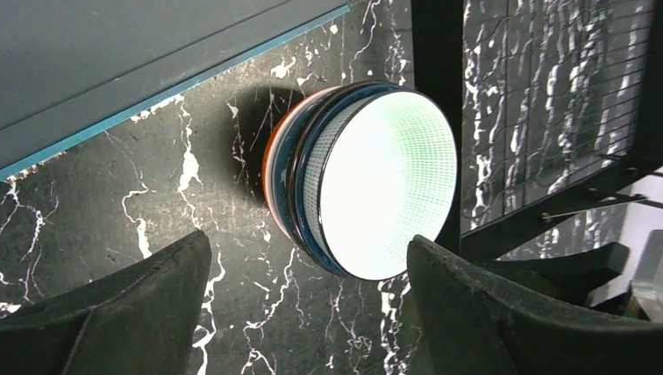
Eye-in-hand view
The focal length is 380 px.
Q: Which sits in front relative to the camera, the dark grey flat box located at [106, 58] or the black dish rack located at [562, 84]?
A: The dark grey flat box
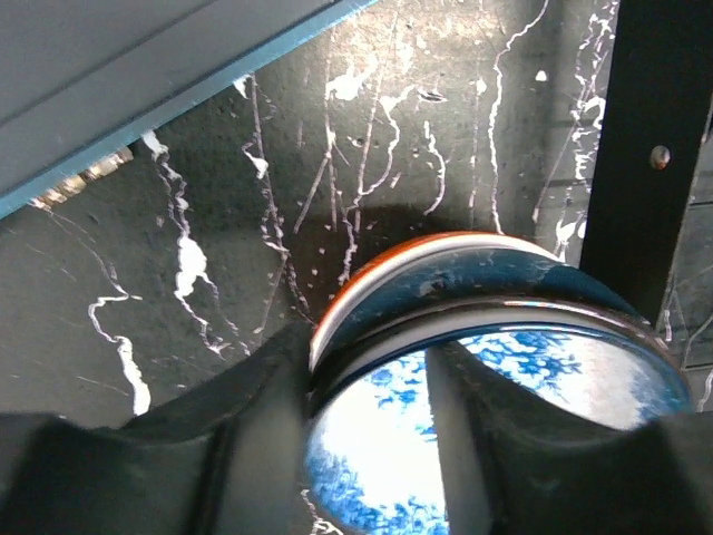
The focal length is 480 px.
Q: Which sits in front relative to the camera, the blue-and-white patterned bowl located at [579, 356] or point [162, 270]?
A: The blue-and-white patterned bowl located at [579, 356]
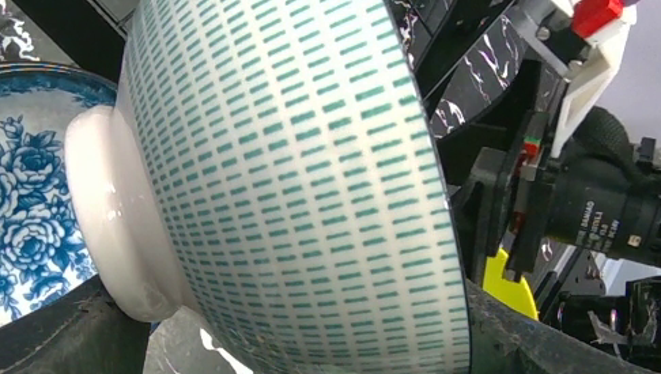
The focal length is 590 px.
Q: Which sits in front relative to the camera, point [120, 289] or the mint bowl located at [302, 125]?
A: The mint bowl located at [302, 125]
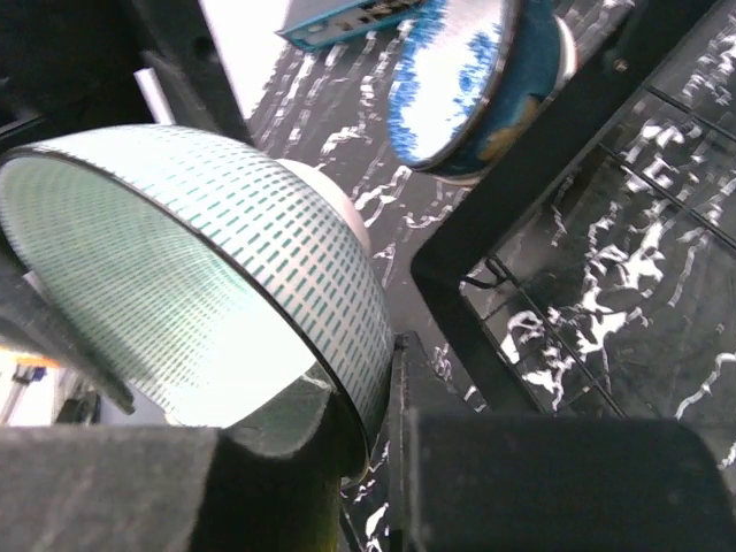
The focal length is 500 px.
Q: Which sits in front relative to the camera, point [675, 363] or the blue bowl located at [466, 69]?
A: Point [675, 363]
